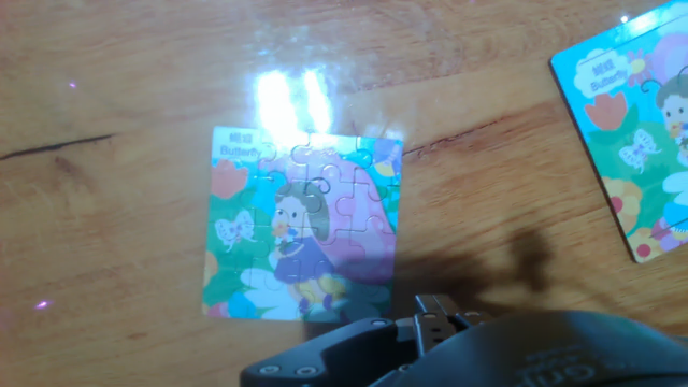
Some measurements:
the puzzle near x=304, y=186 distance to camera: 31.2 cm
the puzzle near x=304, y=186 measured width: 11.9 cm
